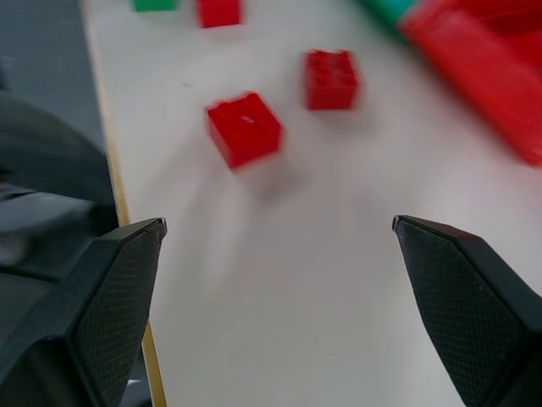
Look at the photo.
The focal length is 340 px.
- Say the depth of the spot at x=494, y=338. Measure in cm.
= 6.2
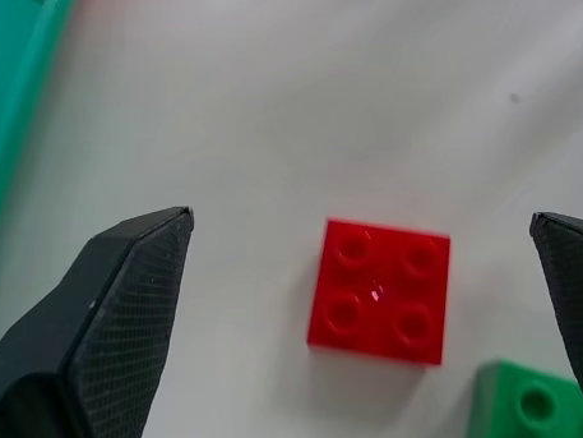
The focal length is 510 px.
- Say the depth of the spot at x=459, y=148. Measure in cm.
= 15.6
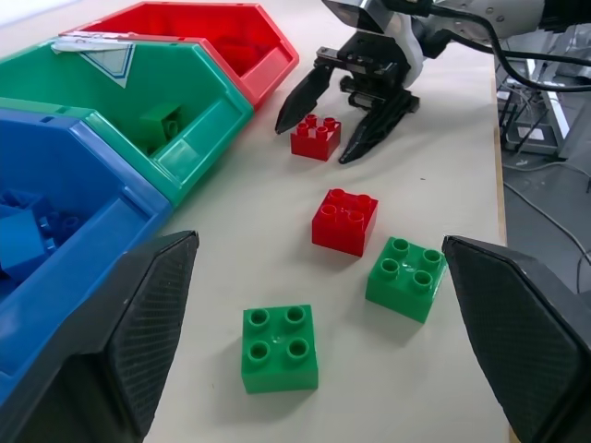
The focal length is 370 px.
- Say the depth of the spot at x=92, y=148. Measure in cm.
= 18.8
